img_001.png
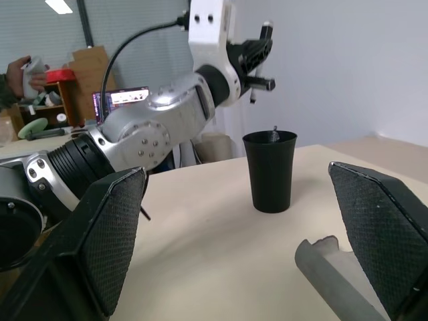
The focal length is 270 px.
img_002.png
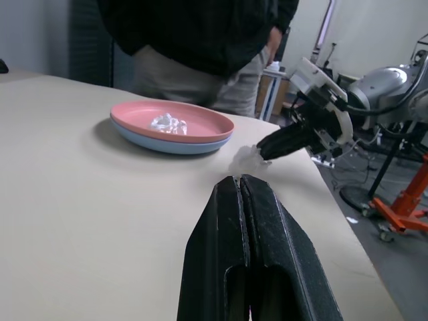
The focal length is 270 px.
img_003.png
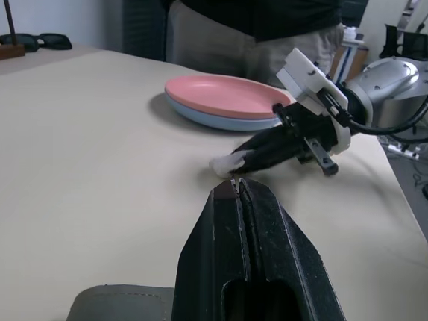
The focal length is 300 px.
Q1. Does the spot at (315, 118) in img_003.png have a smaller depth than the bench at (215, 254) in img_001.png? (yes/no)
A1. Yes.

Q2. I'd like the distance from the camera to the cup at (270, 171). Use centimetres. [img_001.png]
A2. 38.9 centimetres.

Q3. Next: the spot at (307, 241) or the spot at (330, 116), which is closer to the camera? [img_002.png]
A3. The spot at (307, 241).

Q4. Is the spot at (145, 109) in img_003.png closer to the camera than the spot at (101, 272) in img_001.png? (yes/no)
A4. No.

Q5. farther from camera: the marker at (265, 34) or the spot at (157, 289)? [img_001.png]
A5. The marker at (265, 34).

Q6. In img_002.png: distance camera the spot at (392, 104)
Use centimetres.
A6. 30.7 centimetres.

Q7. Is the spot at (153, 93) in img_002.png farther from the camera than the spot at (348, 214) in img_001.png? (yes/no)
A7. Yes.

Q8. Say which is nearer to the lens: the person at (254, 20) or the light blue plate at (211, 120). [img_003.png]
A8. The light blue plate.

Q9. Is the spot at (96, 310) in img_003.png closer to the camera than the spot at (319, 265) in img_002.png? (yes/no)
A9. No.

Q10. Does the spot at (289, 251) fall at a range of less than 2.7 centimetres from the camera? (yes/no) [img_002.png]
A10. No.

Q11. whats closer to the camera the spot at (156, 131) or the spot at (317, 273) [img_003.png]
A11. The spot at (317, 273).

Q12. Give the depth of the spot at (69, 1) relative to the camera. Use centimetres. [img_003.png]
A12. 82.3 centimetres.

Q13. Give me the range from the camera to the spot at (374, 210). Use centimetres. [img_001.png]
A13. 7.4 centimetres.

